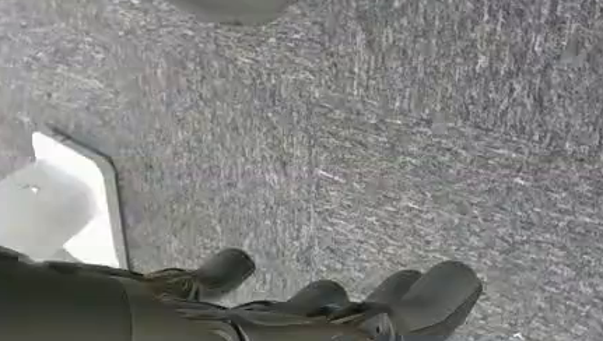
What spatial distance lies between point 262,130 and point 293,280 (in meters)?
0.263

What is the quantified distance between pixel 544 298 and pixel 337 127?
34.5 centimetres

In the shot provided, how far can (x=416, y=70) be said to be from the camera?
72.8 cm

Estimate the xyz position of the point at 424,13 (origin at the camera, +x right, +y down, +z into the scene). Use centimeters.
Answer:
(14.0, -17.9, 69.8)

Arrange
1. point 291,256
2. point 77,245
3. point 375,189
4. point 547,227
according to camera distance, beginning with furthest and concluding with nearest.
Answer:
point 77,245 → point 291,256 → point 375,189 → point 547,227

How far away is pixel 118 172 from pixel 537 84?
0.940m

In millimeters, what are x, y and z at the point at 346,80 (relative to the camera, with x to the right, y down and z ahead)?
(59, -118, 803)

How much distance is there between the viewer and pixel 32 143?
1.478 meters

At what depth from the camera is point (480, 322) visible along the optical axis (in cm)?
77.7

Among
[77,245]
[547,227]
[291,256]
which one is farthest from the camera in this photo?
[77,245]

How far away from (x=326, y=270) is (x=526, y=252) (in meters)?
0.343

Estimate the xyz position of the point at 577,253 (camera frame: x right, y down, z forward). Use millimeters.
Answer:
(306, 93, 661)

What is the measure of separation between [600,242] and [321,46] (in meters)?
0.419

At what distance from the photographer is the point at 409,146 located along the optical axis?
769mm

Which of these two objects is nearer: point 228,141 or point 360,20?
point 360,20

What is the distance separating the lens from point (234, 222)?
1.085 m

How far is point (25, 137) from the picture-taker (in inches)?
62.59

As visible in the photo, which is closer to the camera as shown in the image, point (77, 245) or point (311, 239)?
point (311, 239)

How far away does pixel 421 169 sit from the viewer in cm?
76.7

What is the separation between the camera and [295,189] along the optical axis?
93.9cm

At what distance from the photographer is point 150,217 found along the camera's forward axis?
4.226 ft

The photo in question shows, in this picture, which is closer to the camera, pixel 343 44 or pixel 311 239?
pixel 343 44

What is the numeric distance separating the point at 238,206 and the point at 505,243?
0.491 metres
